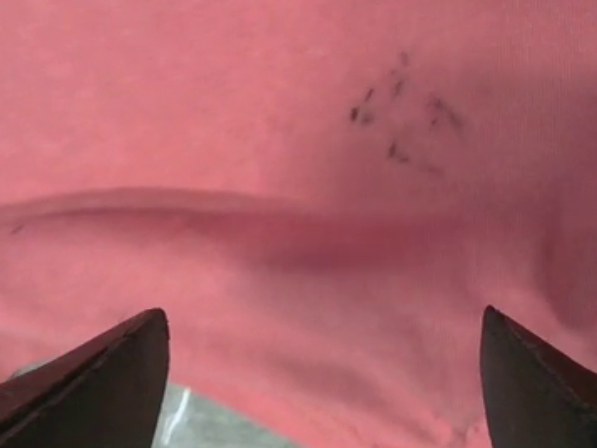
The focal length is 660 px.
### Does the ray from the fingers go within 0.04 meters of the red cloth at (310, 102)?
yes

